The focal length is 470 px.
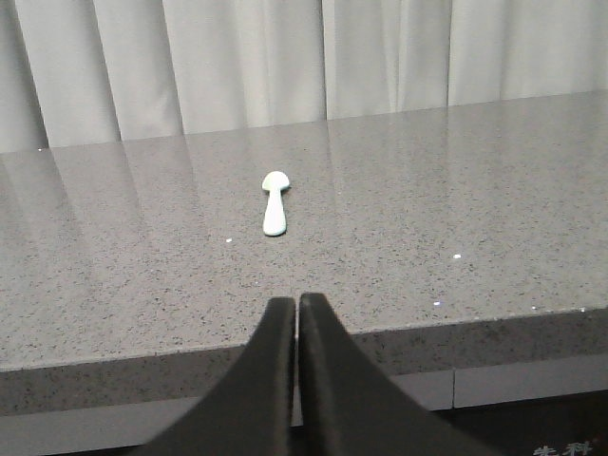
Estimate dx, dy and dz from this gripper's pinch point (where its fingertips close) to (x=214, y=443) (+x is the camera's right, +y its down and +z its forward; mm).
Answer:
(-10, 0, -60)

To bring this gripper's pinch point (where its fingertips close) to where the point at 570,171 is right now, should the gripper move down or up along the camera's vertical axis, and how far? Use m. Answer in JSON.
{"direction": "up", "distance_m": 0.069}

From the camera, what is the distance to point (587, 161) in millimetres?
544

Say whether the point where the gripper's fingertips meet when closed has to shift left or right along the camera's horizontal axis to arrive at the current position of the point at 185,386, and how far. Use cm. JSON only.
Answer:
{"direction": "left", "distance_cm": 7.1}

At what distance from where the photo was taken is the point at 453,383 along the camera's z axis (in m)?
0.333

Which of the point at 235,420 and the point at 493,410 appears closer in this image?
the point at 235,420

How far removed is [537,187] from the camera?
48.7 cm

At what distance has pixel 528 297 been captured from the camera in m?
0.318

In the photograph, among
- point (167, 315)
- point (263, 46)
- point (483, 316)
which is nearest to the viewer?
point (483, 316)

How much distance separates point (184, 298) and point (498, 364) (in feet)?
0.737

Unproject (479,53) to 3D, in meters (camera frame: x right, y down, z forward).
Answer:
(0.335, -0.277, 0.854)

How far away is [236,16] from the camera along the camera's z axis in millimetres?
840

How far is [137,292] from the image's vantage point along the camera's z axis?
37.5 centimetres

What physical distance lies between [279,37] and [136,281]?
0.583 metres

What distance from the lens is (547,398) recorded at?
34.7 cm

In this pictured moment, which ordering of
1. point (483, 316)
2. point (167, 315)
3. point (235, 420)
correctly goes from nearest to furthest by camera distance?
point (235, 420)
point (483, 316)
point (167, 315)

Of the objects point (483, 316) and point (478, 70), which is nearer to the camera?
point (483, 316)

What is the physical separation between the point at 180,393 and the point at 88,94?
2.315 feet

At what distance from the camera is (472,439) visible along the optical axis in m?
0.063

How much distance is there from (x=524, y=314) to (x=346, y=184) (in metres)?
0.283

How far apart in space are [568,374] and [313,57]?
0.671m

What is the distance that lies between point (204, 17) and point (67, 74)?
0.267m

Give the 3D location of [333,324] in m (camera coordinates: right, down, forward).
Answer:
(0.009, 0.025, 0.100)

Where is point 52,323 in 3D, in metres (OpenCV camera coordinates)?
(-0.175, 0.085, 0.347)

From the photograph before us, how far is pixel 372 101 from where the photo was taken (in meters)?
0.892

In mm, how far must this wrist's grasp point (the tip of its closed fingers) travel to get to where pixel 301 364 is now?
14

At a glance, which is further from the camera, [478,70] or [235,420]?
[478,70]
